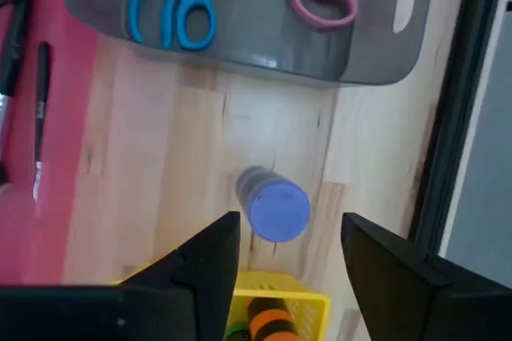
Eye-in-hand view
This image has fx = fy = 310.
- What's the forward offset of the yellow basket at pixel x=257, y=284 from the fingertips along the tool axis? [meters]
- 0.091 m
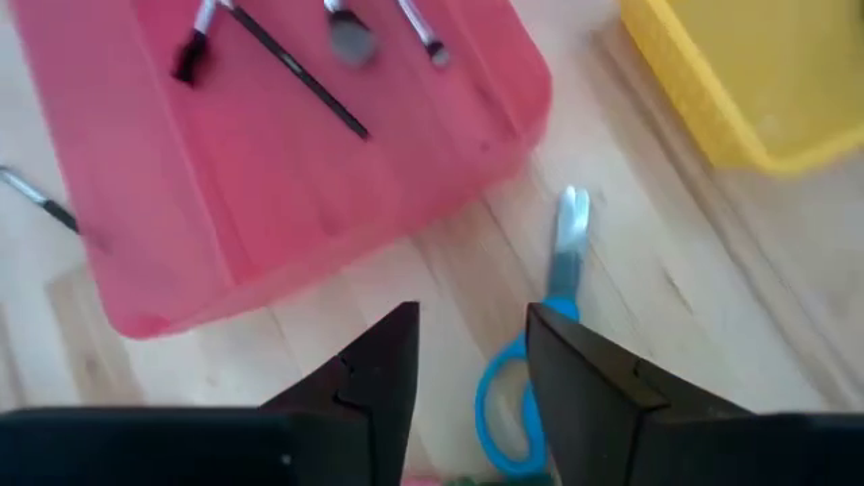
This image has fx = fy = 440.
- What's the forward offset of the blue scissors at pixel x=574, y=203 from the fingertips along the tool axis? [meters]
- 0.094 m
